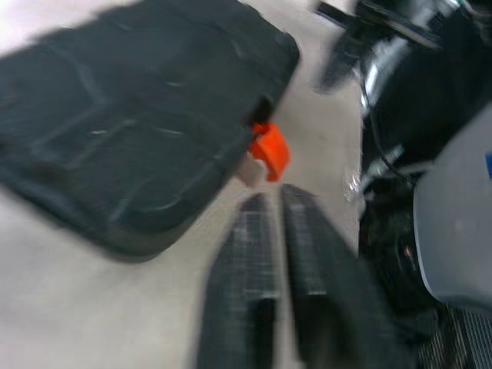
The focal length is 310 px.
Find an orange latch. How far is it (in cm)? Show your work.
Position in the image: (269, 147)
Edges: (254, 125), (283, 170)
Size in the image = sqrt((283 - 254)**2 + (170 - 125)**2) = 54 px
True size ~ 3.9 cm
Distance = focal length * true size / size in the image = 310 * 3.9 / 54 = 22.4 cm
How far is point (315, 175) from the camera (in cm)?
27.7
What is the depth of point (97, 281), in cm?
16.0
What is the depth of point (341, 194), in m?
0.282
